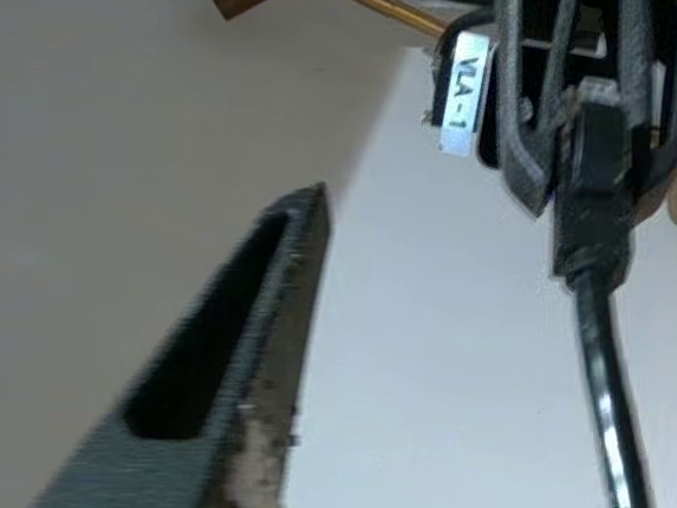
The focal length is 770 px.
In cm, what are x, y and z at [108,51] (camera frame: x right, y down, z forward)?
(-15.8, -14.5, 58.4)

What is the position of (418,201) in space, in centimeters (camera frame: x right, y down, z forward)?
(6.5, -4.1, 59.2)

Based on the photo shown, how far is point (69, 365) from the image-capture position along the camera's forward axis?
0.489m

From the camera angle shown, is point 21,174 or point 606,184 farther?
point 21,174

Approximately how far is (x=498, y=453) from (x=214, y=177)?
27.5 cm

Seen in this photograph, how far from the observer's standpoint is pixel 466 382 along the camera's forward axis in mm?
536

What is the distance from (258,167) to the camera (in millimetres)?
572

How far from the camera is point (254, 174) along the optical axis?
569 mm

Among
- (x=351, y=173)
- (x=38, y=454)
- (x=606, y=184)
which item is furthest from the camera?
(x=351, y=173)

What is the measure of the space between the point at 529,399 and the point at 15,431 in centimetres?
32.1

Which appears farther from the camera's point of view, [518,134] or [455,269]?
[455,269]

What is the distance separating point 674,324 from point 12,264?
481 millimetres

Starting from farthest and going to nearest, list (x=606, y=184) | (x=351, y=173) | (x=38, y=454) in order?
(x=351, y=173) > (x=38, y=454) > (x=606, y=184)

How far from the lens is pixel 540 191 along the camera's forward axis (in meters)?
0.126

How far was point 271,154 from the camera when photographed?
1.899 feet

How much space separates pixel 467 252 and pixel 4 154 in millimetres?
317

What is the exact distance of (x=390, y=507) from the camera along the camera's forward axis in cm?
48.8

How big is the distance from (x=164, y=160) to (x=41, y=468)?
21.2 centimetres

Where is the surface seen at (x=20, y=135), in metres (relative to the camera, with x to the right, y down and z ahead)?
(-0.199, -0.077, 0.543)

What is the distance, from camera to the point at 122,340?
0.502 metres

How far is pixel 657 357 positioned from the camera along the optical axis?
0.578 meters

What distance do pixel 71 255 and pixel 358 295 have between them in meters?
0.182

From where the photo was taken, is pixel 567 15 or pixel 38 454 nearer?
pixel 567 15
